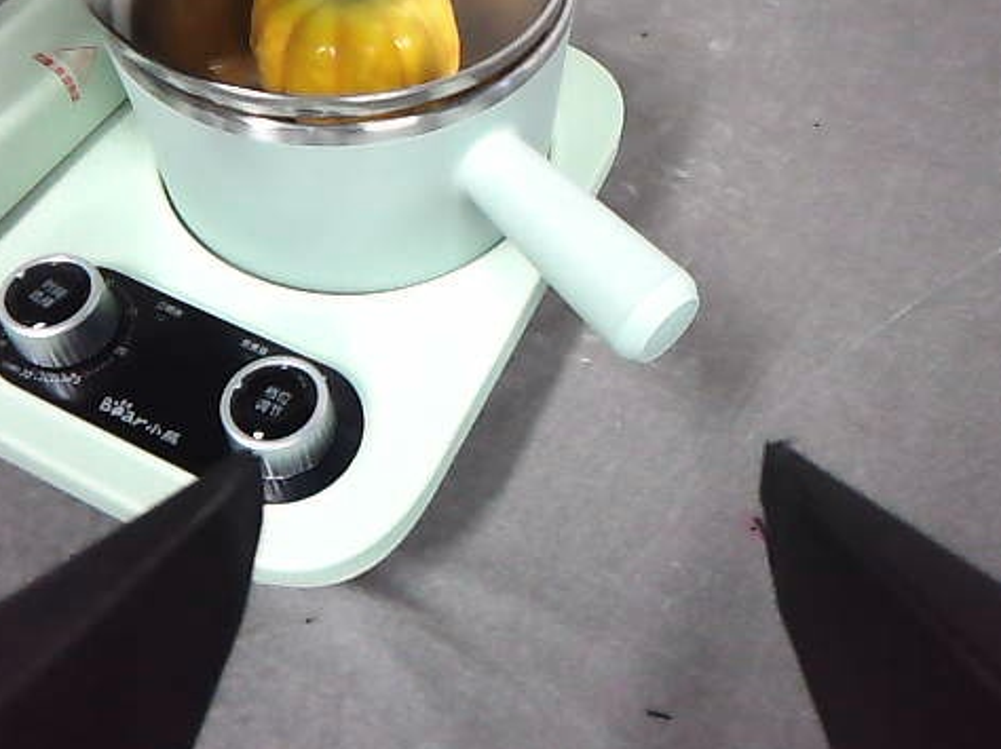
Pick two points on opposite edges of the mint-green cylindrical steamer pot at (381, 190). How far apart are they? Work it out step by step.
Real span ≈ 14.7 cm
Edges: (184, 222), (562, 63)
Span in the image = sqrt((562 - 184)^2 + (222 - 63)^2) = 410 px
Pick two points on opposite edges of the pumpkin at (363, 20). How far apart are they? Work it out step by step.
Real span ≈ 7.7 cm
Edges: (252, 20), (455, 20)
Span in the image = 455 - 252 = 203 px
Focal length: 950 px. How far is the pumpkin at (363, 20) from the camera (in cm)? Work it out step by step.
Depth = focal length * real span / span in the image = 950 * 7.7 / 203 = 36.0 cm
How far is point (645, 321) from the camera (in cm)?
26.7
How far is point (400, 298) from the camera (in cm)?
34.0
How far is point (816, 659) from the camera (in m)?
0.103
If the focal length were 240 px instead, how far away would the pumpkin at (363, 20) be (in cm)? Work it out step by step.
Depth = focal length * real span / span in the image = 240 * 7.7 / 203 = 9.1 cm
